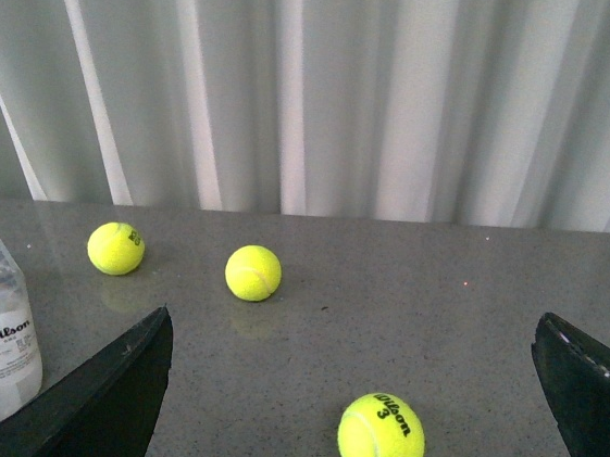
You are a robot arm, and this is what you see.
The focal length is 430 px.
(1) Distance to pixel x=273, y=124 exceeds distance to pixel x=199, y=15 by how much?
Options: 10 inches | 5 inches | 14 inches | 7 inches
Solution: 5 inches
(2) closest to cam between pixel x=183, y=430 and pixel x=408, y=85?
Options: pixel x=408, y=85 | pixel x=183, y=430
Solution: pixel x=183, y=430
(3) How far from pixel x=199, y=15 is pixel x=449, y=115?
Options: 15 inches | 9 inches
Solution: 15 inches
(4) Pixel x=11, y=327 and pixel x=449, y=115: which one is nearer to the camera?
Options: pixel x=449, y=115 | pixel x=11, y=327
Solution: pixel x=11, y=327
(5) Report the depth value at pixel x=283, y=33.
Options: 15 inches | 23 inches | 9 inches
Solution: 23 inches
